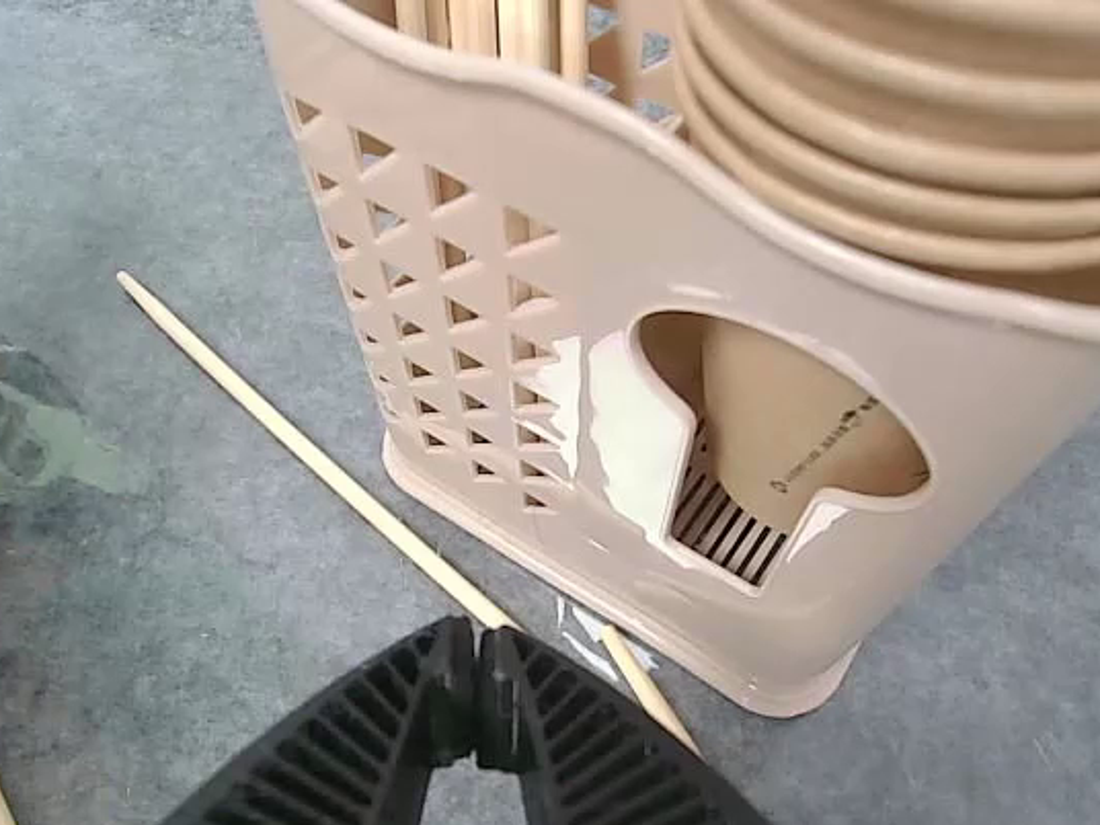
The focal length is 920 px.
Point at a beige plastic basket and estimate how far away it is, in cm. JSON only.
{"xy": [534, 364], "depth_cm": 17.3}
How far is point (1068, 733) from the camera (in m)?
0.24
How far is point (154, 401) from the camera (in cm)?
28.6
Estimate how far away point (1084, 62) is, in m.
0.09
